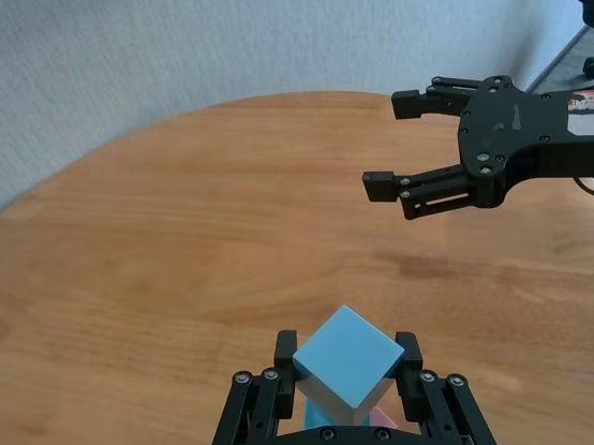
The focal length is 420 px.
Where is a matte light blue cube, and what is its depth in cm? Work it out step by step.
Pixel: (344, 364)
Edges: (316, 402), (378, 330)
Size in the image = √((378 - 316)² + (402 - 330)²) = 95 px
True size ≈ 3.8 cm
Distance from the camera = focal length · true size / size in the image = 420 · 3.8 / 95 = 16.8 cm
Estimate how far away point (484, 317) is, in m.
0.278
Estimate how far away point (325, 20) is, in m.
0.647
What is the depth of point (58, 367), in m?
0.288
